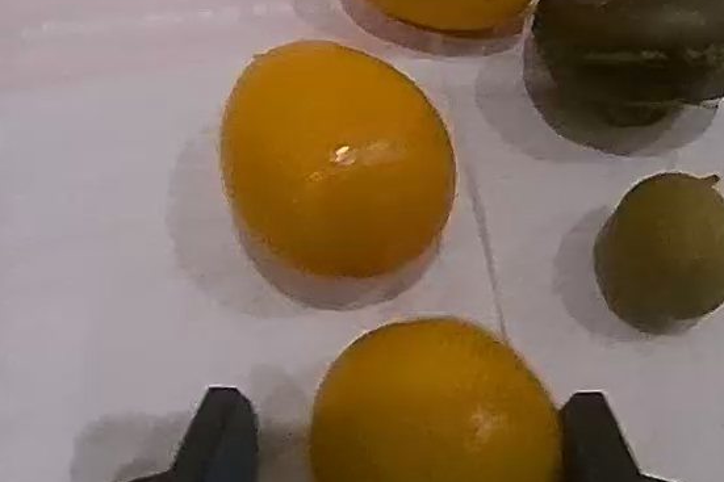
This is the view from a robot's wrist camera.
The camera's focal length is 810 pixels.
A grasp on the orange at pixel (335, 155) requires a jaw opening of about 3.6 centimeters.
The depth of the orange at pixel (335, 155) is 11.7 centimeters.
